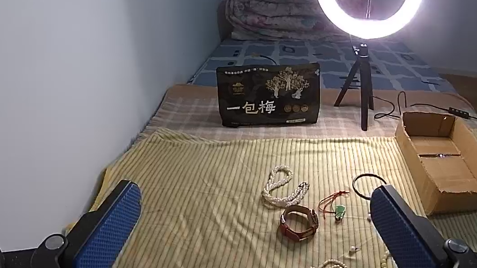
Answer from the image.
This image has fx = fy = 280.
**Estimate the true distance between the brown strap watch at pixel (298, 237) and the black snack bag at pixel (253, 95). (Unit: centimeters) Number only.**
34.9

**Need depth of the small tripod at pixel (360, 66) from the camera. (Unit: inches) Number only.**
24.6

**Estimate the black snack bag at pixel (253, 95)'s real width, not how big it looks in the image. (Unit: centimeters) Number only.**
13.9

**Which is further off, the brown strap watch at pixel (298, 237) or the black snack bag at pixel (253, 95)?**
black snack bag

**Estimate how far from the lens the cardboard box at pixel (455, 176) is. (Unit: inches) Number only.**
17.5

